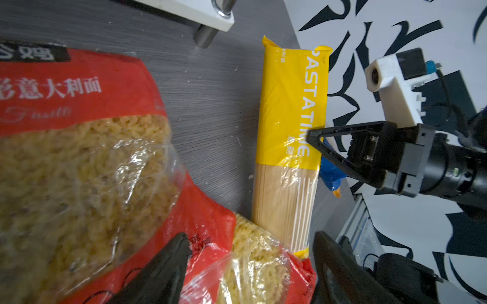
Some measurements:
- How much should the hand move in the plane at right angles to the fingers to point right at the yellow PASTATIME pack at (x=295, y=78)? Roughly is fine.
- 6 cm to the right, then 6 cm up
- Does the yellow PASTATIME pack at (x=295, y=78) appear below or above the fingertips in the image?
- above
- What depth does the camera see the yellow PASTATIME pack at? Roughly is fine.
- 21 cm
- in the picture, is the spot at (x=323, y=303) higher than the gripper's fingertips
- no
